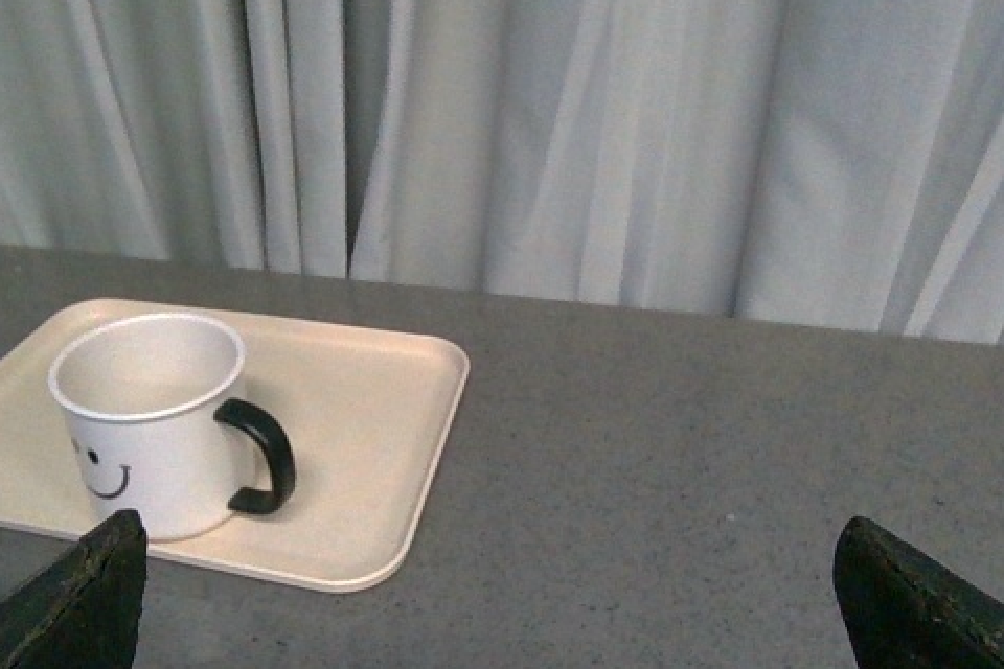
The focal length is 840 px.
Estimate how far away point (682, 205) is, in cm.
59.2
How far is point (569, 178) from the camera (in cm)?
56.8
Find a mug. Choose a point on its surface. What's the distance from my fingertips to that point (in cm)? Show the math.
Where the fingertips would meet: pixel (488, 540), depth ≈ 10.0 cm
Mug: pixel (168, 435), depth ≈ 38.3 cm
Forward = object depth − fingertip depth = 38.3 − 10.0 = 28.3 cm
Right of the fingertips ≈ -12.5 cm
Down from the fingertips ≈ 1.6 cm
Total distance = √(forward² + right² + down²) = √(28.3² + (-12.5)² + 1.6²) = 31.0 cm
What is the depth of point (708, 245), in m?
0.610
